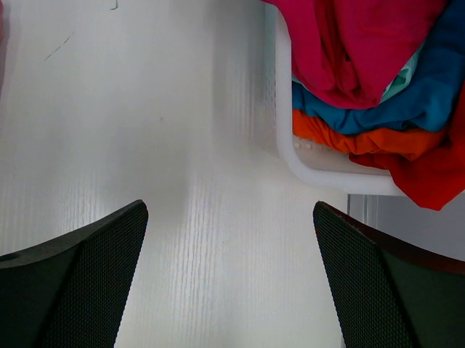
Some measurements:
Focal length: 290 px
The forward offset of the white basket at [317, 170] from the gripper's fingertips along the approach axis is 6.4 centimetres.
